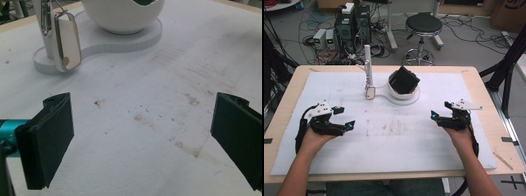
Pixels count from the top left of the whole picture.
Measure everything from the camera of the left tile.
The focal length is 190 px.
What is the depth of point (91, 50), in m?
0.290
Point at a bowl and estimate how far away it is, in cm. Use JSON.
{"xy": [124, 15], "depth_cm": 26.8}
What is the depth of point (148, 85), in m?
0.250
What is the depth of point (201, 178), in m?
0.166
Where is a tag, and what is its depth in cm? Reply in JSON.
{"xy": [67, 43], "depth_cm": 23.2}
